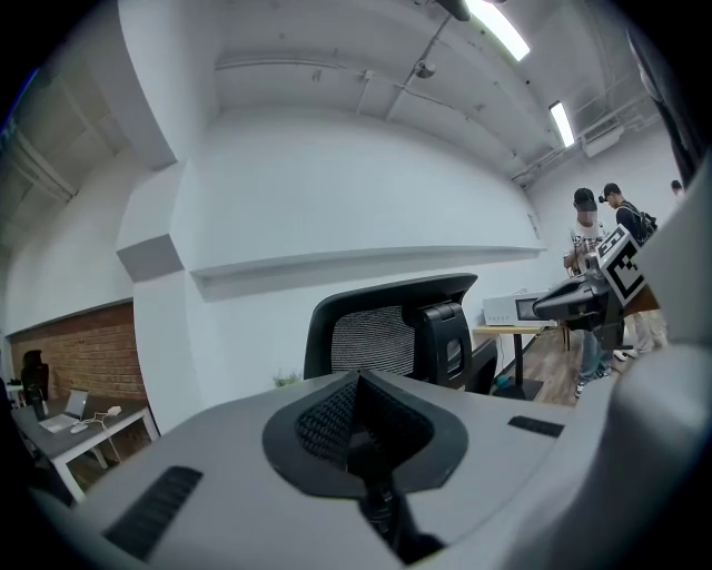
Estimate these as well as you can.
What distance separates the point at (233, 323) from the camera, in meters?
0.855 meters
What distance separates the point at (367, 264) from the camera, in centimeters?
119.0 centimeters
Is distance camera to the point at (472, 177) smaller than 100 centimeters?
no
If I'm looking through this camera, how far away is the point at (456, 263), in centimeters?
146.9 centimeters
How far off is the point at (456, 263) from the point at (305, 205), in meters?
1.405 meters
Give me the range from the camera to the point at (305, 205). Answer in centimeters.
97.0 centimeters
